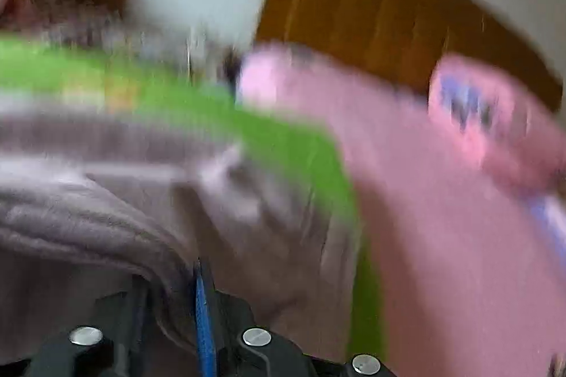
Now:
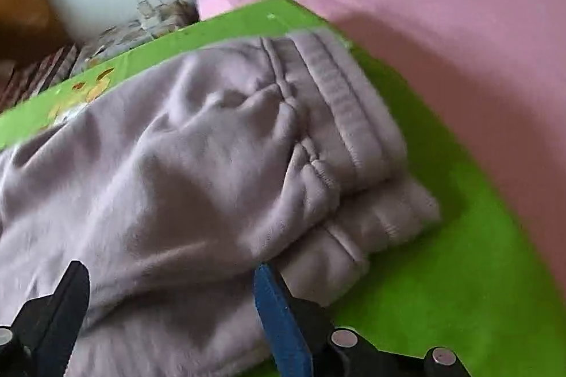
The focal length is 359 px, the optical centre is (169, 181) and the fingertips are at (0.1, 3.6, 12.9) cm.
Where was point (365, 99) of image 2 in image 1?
[343, 301]
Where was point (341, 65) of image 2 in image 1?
[346, 263]
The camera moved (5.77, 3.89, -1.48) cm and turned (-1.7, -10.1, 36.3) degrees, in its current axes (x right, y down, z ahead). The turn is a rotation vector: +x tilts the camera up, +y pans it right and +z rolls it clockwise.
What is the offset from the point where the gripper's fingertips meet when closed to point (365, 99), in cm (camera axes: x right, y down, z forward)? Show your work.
Same point in image 1: (343, 301)
Lens distortion: too large to triangulate
Estimated depth ~ 18.8 cm
Right of the camera ~ 11.7 cm
Down from the camera ~ -4.9 cm
Offset = (right, down, depth) - fingertips = (11.7, -4.9, 18.8) - (0.1, 3.6, 12.9) = (11.6, -8.5, 5.9) cm
If I closed now, would that point be between the fingertips? no
